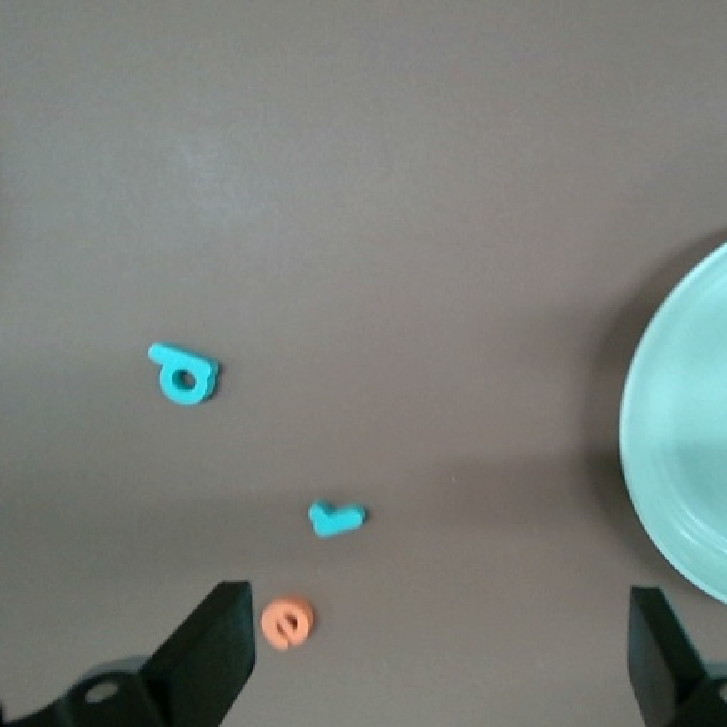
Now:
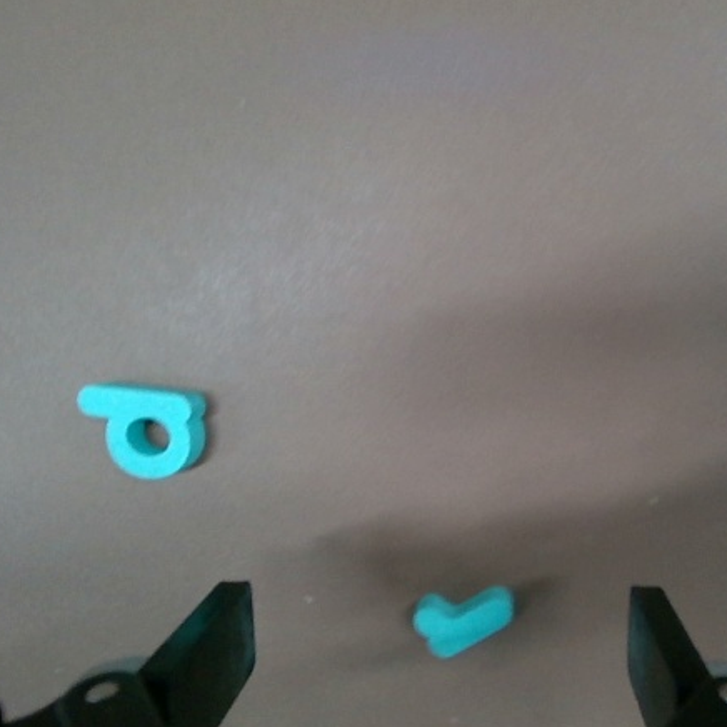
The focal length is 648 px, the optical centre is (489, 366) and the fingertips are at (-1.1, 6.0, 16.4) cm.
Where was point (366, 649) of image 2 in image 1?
[278, 522]
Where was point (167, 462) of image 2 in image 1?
[192, 396]
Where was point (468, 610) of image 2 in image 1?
[339, 513]
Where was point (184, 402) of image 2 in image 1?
[208, 366]
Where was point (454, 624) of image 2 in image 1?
[330, 519]
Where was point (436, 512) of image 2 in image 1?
[333, 455]
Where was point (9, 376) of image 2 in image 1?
[108, 324]
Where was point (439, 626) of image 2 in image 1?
[321, 518]
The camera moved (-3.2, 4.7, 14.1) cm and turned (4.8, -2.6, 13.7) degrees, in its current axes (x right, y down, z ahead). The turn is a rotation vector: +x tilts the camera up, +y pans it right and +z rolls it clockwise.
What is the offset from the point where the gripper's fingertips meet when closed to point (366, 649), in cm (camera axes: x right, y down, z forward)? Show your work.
Same point in image 1: (278, 522)
Lens distortion: small
Without the rotation = (278, 522) rotated by (-4.8, 2.6, -13.7) degrees = (354, 621)
Disparity in y = 621 - 649 = -28 px
Pixels from centre = 621 - 366 = 255 px
Depth = (focal length * move down - pixels from centre * move ahead) / disparity = (648 * 4.7 - 255 * 14.1) / (-28) = (3045.6 - 3595.5) / (-28) = -549.9 / (-28) = 19.6 cm
Right of the camera = (x - centre x) * depth / focal length = (366 - 489) * 19.6 / 648 = -3.7 cm
Down from the camera = (y - centre y) * depth / focal length = (649 - 366) * 19.6 / 648 = 8.6 cm
From the fingertips = (right, down, depth) - fingertips = (-3.7, 8.6, 19.6) - (-1.1, 6.0, 16.4) = (-2.6, 2.6, 3.2) cm
Between the fingers? no
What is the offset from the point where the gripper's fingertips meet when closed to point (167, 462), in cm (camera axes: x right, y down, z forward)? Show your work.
Same point in image 1: (192, 396)
Lens distortion: small
Without the rotation = (192, 396) rotated by (-4.8, 2.6, -13.7) degrees = (245, 515)
Disparity in x = 245 - 167 = 78 px
Pixels from centre = 245 - 489 = -244 px
Depth = (focal length * move right - pixels from centre * move ahead) / disparity = (648 * (-3.2) - (-244) * 14.1) / 78 = (-2073.6 - (-3440.4)) / 78 = 1366.8 / 78 = 17.5 cm
Right of the camera = (x - centre x) * depth / focal length = (167 - 489) * 17.5 / 648 = -8.7 cm
Down from the camera = (y - centre y) * depth / focal length = (462 - 366) * 17.5 / 648 = 2.6 cm
From the fingertips = (right, down, depth) - fingertips = (-8.7, 2.6, 17.5) - (-1.1, 6.0, 16.4) = (-7.6, -3.4, 1.1) cm
Between the fingers? no
